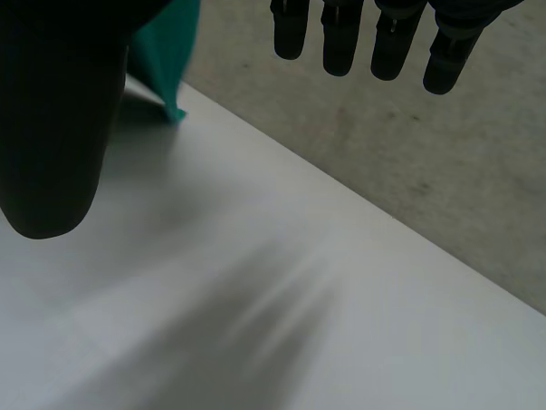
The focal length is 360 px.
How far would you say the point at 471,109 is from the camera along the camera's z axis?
559mm

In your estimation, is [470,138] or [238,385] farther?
[470,138]

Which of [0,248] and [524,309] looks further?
[524,309]

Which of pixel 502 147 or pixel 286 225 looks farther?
pixel 502 147

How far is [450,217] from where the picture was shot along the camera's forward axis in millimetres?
611

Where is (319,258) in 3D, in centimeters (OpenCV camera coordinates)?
(5.2, 6.0, 40.1)

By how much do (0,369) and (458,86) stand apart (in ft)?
2.084

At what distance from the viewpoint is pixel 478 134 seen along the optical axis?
562 mm

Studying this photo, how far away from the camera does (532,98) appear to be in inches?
20.40

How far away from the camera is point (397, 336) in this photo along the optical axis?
339 mm

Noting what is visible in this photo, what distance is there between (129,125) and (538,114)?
1.931 ft

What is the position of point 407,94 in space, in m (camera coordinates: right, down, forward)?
(0.228, -0.186, 0.598)

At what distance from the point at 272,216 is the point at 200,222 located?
10.7 cm

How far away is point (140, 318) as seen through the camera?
0.772 feet

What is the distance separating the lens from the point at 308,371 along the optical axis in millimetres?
263

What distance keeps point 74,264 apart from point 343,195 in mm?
465

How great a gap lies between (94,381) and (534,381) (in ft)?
1.455

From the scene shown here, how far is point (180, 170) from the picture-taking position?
0.433 m

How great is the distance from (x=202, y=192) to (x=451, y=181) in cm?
42.5

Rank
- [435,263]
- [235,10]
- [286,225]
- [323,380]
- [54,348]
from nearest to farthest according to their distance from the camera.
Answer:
1. [54,348]
2. [323,380]
3. [286,225]
4. [435,263]
5. [235,10]

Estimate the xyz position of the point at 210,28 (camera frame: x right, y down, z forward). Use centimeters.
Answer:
(-13.2, -37.3, 74.7)

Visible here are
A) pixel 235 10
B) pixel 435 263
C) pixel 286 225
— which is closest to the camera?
pixel 286 225

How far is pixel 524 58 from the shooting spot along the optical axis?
1.680ft
